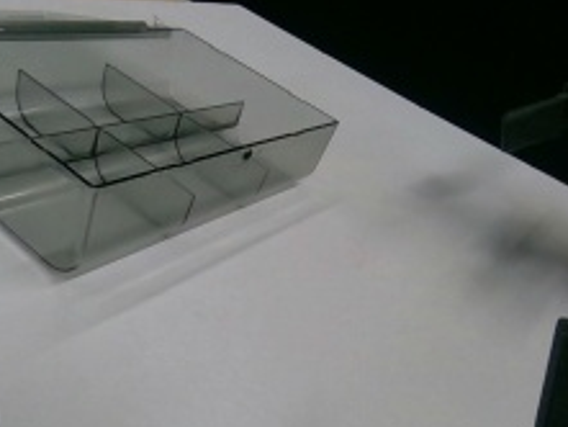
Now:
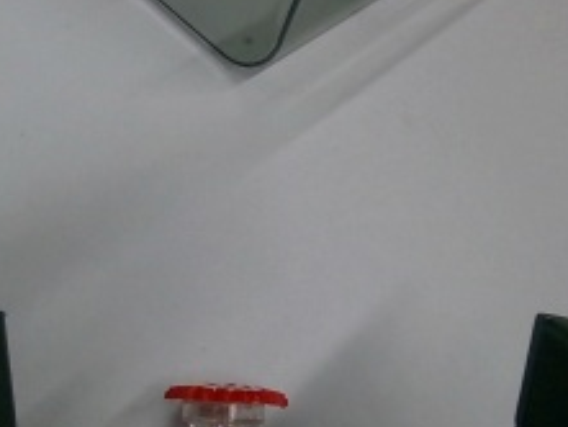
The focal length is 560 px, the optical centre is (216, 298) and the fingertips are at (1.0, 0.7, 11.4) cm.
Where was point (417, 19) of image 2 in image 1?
[218, 245]
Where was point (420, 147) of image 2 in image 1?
[207, 335]
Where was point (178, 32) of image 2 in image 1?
[14, 246]
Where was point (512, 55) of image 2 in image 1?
[295, 272]
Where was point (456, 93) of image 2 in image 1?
[243, 297]
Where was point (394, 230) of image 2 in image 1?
[176, 395]
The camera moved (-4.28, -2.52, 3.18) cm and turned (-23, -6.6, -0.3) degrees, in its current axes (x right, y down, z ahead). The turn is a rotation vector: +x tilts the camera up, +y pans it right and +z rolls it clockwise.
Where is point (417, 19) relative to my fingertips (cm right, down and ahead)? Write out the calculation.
Match in image 1: (218, 245)
Lens distortion: small
Corrected for the turn = (218, 245) rotated by (23, 6.6, 0.3) degrees = (289, -6)
Shift in x = 289 - 417 = -128 px
Pixels from centre = 289 - 216 = 73 px
Depth = (focal length * move right - pixels from centre * move ahead) / shift = (560 * (-4.28) - 73 * 3.18) / (-128) = (-2396.8 - 232.14) / (-128) = -2628.94 / (-128) = 20.5 cm
Right of the camera = (x - centre x) * depth / focal length = (417 - 216) * 20.5 / 560 = 7.4 cm
Down from the camera = (y - centre y) * depth / focal length = (19 - 298) * 20.5 / 560 = -10.2 cm
Offset = (right, down, depth) - fingertips = (7.4, -10.2, 20.5) - (1.0, 0.7, 11.4) = (6.4, -10.9, 9.1) cm
Between the fingers? no
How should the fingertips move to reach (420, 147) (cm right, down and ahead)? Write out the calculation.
Match in image 1: (207, 335)
Lens distortion: small
Corrected for the turn = (207, 335) rotated by (23, 6.6, 0.3) degrees = (274, 102)
Shift in x = 274 - 420 = -146 px
Pixels from centre = 274 - 216 = 58 px
Depth = (focal length * move right - pixels from centre * move ahead) / shift = (560 * (-4.28) - 58 * 3.18) / (-146) = (-2396.8 - 184.44) / (-146) = -2581.24 / (-146) = 17.7 cm
Right of the camera = (x - centre x) * depth / focal length = (420 - 216) * 17.7 / 560 = 6.4 cm
Down from the camera = (y - centre y) * depth / focal length = (147 - 298) * 17.7 / 560 = -4.8 cm
Offset = (right, down, depth) - fingertips = (6.4, -4.8, 17.7) - (1.0, 0.7, 11.4) = (5.4, -5.5, 6.3) cm
Between the fingers? no
